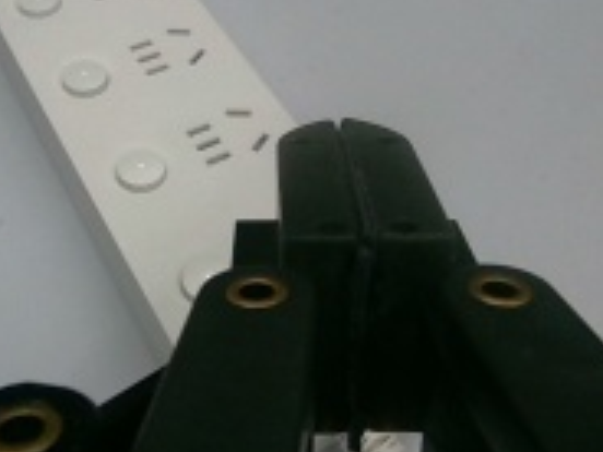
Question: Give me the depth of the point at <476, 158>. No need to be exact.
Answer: 26cm

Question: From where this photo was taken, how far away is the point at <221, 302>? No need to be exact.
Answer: 8cm

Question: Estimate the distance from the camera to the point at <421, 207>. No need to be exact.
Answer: 9cm

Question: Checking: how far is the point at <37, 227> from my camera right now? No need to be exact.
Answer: 23cm

